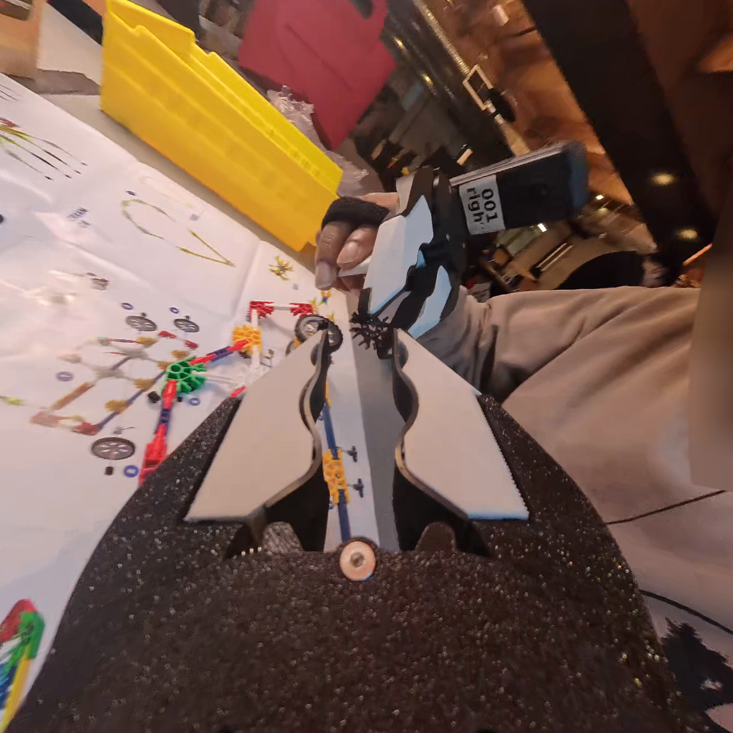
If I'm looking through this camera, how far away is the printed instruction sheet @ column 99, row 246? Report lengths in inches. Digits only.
9.2
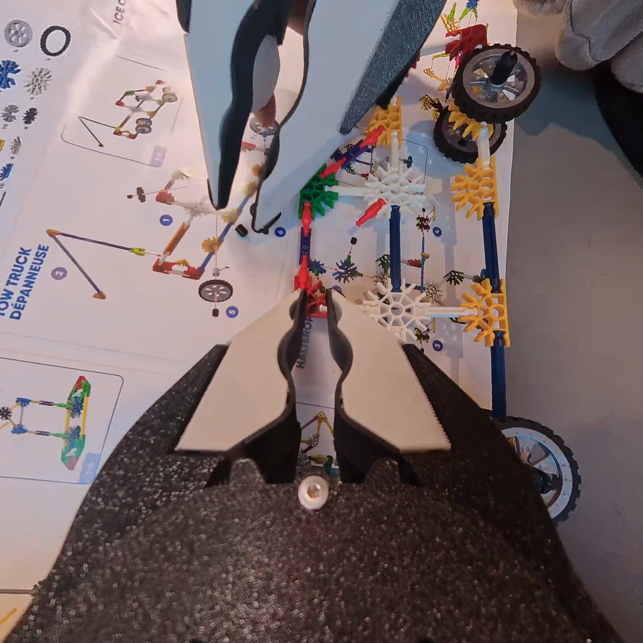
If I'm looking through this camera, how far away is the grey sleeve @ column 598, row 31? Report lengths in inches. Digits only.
6.9
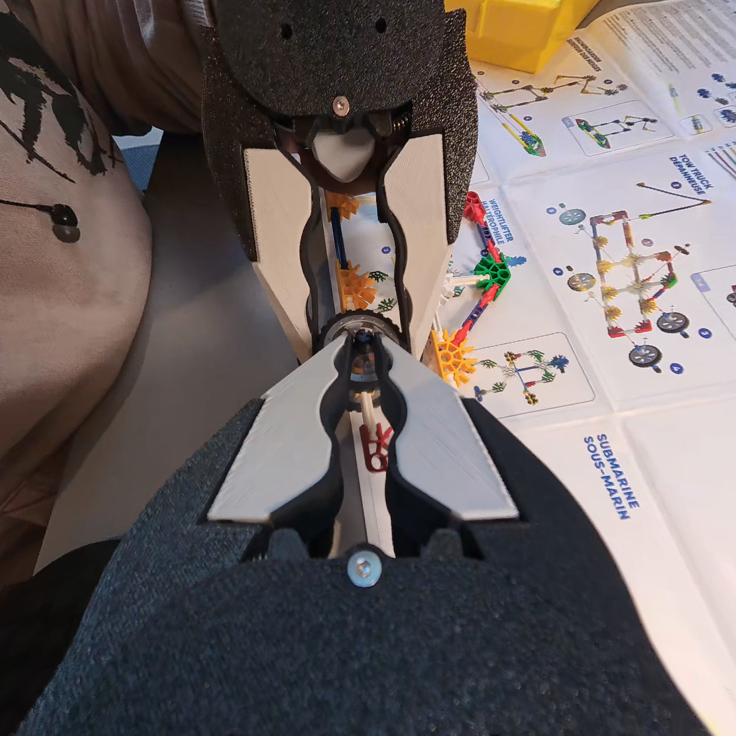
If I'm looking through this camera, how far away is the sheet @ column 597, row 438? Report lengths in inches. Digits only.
6.6
